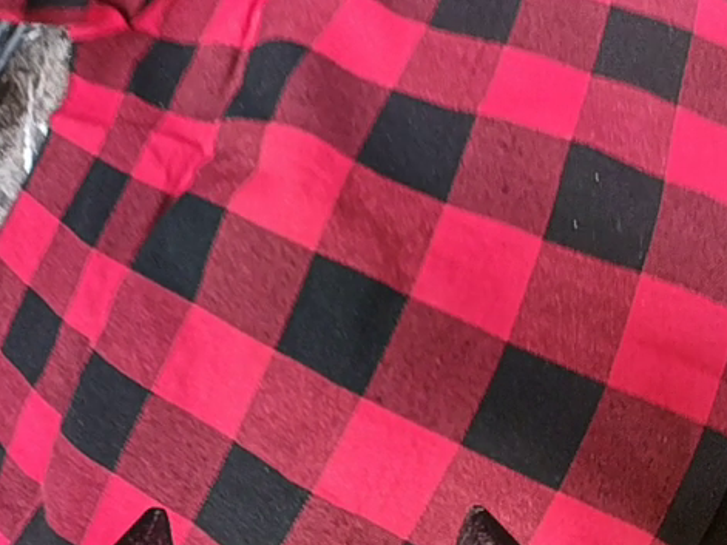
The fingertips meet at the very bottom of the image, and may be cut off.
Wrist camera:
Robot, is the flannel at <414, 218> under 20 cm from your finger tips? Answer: yes
